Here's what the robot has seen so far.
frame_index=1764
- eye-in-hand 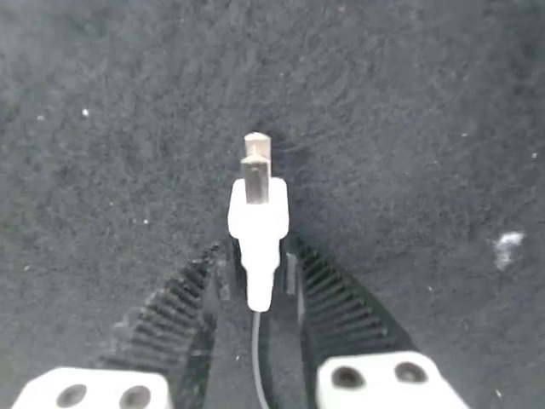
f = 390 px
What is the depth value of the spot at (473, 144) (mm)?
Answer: Roughly 106 millimetres
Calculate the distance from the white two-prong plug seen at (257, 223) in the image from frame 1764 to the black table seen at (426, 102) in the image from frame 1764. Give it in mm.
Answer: Roughly 54 millimetres
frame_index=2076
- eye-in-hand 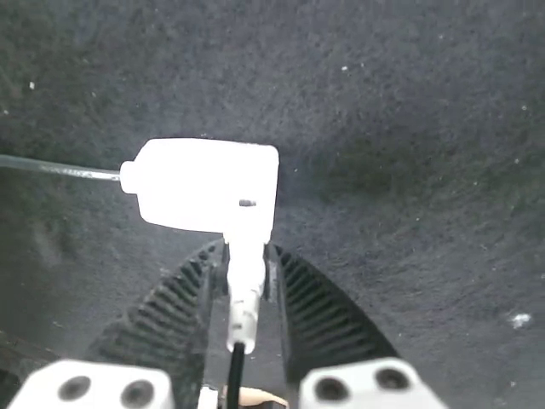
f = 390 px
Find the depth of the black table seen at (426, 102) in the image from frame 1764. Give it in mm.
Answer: Roughly 101 millimetres
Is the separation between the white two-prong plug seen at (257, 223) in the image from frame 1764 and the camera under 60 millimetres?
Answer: Nope
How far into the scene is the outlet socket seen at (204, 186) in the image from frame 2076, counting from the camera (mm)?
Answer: Roughly 124 millimetres
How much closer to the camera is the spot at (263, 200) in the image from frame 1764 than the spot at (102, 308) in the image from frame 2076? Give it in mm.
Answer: 109 millimetres
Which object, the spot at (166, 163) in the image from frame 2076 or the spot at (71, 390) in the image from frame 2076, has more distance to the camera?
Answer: The spot at (166, 163) in the image from frame 2076
